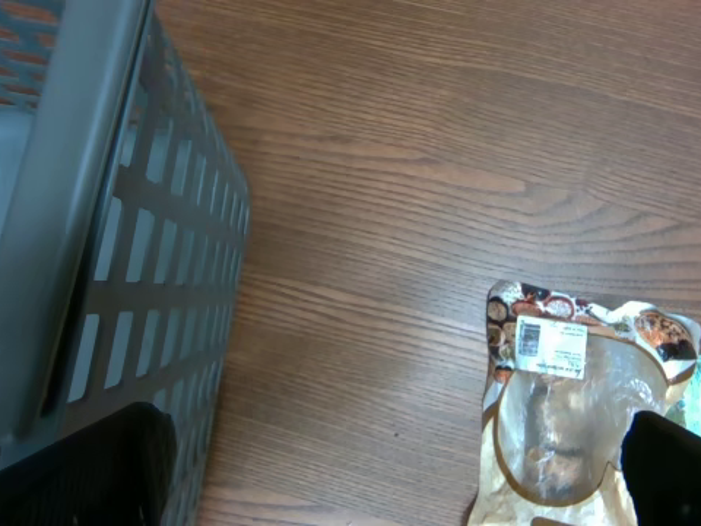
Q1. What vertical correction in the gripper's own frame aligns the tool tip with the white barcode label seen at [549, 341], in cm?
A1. down: 12.7

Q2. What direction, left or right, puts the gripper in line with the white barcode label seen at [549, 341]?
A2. right

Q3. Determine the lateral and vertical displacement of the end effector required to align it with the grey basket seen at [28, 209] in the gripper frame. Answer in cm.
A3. left: 8.2 / up: 3.7

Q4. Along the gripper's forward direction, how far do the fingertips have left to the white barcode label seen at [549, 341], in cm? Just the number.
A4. 21.1

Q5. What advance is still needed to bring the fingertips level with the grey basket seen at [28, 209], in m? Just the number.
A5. 0.030

